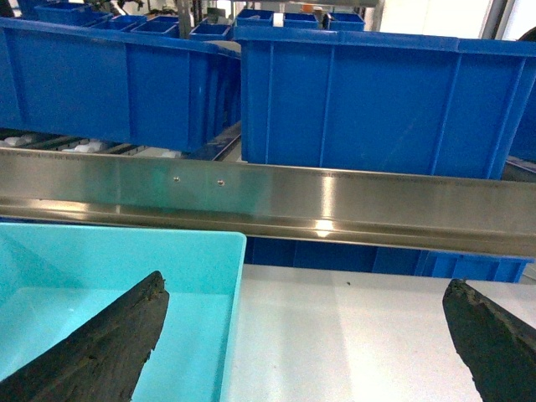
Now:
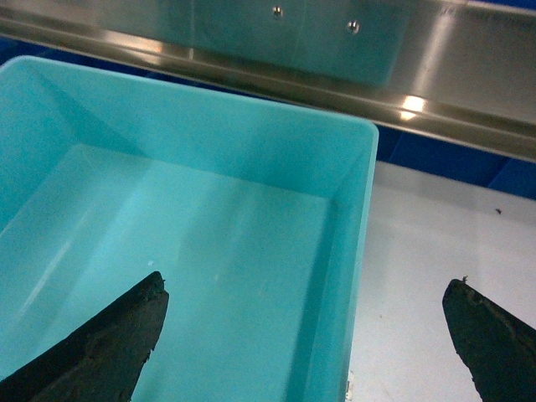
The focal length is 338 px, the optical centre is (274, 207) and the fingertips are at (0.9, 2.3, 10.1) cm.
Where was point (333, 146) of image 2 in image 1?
[222, 253]
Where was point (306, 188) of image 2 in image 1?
[211, 289]
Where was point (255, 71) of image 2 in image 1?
[166, 215]
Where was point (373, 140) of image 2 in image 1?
[243, 242]
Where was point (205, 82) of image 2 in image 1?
[130, 226]
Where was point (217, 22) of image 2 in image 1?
[136, 187]
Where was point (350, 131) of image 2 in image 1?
[228, 240]
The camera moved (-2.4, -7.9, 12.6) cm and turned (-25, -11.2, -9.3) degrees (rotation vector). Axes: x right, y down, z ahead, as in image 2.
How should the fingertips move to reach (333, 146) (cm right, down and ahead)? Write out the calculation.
In image 1: (222, 253)
Lens distortion: small
With the camera's turn undone = (222, 253) rotated by (25, 11.2, 9.3) degrees = (294, 99)
Shift in y = 99 − 146 = -47 px
Pixels from centre = 99 − 207 = -108 px
Depth = (focal length × move down − pixels from centre × move ahead) ÷ shift = (338 × (-7.9) − (-108) × 12.6) ÷ (-47) = (-2670.2 − (-1360.8)) ÷ (-47) = -1309.4 ÷ (-47) = 27.9 cm
Right of the camera = (x − centre x) × depth ÷ focal length = (333 − 274) × 27.9 ÷ 338 = 4.9 cm
Down from the camera = (y − centre y) × depth ÷ focal length = (146 − 207) × 27.9 ÷ 338 = -5.0 cm
Offset = (right, down, depth) − fingertips = (4.9, -5.0, 27.9) − (0.9, 2.3, 10.1) = (4.0, -7.3, 17.8) cm
Between the fingers? no
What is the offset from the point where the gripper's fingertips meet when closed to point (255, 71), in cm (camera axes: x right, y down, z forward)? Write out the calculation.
In image 1: (166, 215)
Lens distortion: small
With the camera's turn undone = (166, 215) rotated by (25, 11.2, 9.3) degrees = (242, 48)
Shift in y = 48 − 71 = -23 px
Pixels from centre = 48 − 207 = -159 px
Depth = (focal length × move down − pixels from centre × move ahead) ÷ shift = (338 × (-7.9) − (-159) × 12.6) ÷ (-23) = (-2670.2 − (-2003.4)) ÷ (-23) = -666.8 ÷ (-23) = 29.0 cm
Right of the camera = (x − centre x) × depth ÷ focal length = (255 − 274) × 29.0 ÷ 338 = -1.6 cm
Down from the camera = (y − centre y) × depth ÷ focal length = (71 − 207) × 29.0 ÷ 338 = -11.7 cm
Offset = (right, down, depth) − fingertips = (-1.6, -11.7, 29.0) − (0.9, 2.3, 10.1) = (-2.5, -14.0, 18.9) cm
Between the fingers? no
